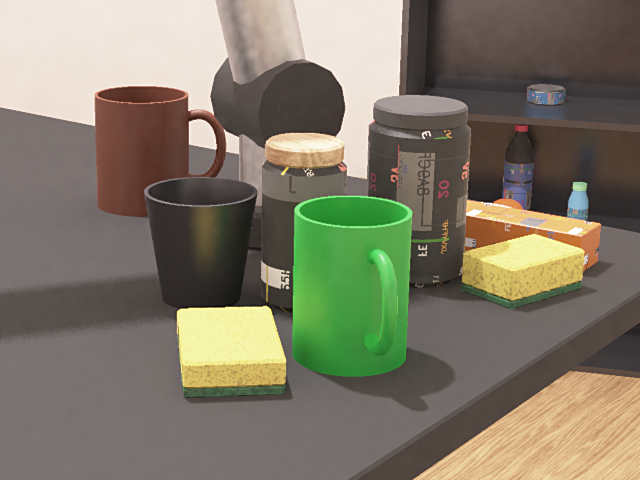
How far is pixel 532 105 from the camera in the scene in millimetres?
2962

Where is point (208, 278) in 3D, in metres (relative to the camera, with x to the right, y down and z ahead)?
(-0.085, 0.030, 1.018)

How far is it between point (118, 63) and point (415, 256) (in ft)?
12.278

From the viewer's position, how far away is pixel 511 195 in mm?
3088

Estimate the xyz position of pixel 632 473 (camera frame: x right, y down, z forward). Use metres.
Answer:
(0.588, 0.440, 2.499)

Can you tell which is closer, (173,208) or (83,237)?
(173,208)

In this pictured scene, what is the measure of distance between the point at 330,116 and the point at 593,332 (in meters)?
0.307

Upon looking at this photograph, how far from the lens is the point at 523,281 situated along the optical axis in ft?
3.438

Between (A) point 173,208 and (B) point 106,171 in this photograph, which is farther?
(B) point 106,171

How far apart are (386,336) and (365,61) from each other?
3671 mm

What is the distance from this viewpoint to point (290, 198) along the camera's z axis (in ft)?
3.270

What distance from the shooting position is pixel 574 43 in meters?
3.044

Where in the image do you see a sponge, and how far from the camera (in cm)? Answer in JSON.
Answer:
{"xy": [522, 270], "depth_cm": 104.4}

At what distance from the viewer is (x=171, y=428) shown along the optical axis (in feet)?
2.711

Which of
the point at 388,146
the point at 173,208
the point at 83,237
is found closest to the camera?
the point at 173,208

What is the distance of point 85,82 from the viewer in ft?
15.517

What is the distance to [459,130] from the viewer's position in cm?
106.6

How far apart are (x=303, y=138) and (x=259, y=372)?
22.5 cm
